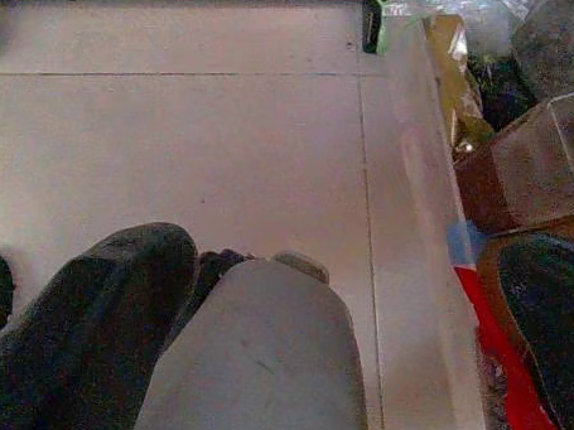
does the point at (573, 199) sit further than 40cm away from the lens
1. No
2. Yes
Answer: 1
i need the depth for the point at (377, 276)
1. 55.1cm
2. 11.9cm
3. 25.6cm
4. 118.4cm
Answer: 1
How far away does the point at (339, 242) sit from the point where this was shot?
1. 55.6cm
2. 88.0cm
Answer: 1
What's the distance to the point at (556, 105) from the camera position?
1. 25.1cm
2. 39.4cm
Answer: 1
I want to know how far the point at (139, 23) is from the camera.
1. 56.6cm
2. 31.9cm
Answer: 1
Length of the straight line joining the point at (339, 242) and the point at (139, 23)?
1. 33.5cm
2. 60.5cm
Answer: 1
